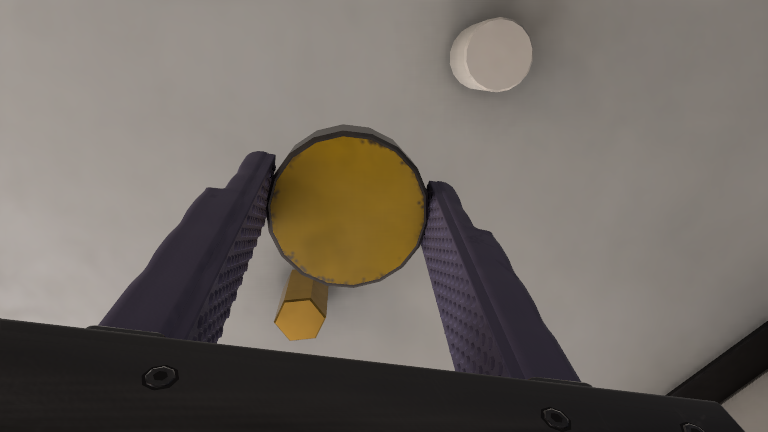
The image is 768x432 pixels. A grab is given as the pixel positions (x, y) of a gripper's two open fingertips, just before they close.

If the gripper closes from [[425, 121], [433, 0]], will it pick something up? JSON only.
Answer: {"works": false, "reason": "slips"}

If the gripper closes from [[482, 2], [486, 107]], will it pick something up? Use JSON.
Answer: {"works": true}

